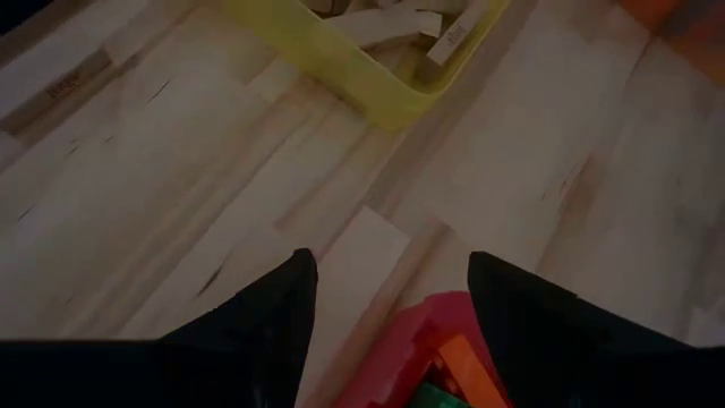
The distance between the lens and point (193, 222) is 23.3 cm.
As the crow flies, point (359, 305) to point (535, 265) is 14.2 cm.
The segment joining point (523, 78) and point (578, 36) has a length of 8.9 cm.
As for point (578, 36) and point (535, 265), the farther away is point (578, 36).
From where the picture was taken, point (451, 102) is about 30.0 cm away.
